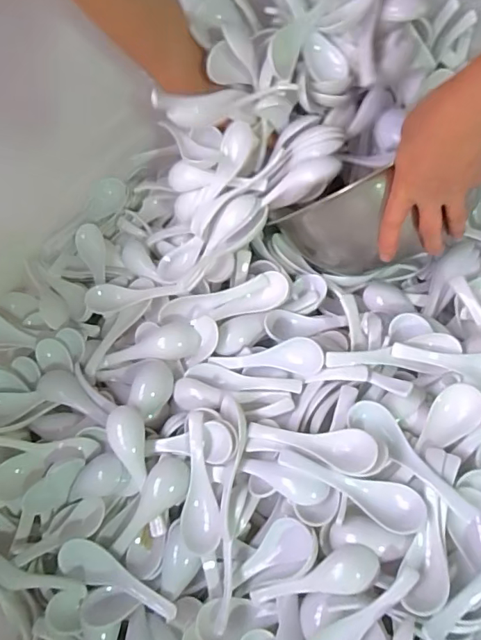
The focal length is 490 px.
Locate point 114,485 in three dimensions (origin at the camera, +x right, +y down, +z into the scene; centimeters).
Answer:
(-11.5, 15.2, 45.1)

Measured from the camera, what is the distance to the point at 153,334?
1.681ft

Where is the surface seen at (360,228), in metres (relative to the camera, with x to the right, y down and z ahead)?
(0.119, -0.092, 0.489)

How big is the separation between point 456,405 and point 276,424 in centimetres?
15.0

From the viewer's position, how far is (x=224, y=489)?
43.2cm

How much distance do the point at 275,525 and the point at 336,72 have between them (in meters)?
0.409

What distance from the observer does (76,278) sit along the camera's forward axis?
590 mm

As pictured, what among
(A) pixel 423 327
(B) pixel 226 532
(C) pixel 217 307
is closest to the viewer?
(B) pixel 226 532

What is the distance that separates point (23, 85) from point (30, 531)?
431 millimetres

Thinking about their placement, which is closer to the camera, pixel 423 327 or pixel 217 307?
pixel 423 327

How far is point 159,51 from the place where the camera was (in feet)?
1.384

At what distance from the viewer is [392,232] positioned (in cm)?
42.9

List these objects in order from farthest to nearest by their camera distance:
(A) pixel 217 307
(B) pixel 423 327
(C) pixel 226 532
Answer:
(A) pixel 217 307 > (B) pixel 423 327 > (C) pixel 226 532

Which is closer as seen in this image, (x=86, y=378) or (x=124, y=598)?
(x=124, y=598)

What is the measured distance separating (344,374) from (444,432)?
0.307 ft

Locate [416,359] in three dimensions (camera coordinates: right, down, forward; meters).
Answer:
(0.160, 0.036, 0.448)

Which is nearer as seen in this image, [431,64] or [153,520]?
[153,520]

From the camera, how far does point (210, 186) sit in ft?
1.661

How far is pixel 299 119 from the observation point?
0.492 metres

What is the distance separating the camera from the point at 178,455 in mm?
455

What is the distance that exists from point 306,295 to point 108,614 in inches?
13.55

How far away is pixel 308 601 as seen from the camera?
1.321 feet

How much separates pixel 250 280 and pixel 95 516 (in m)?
0.274
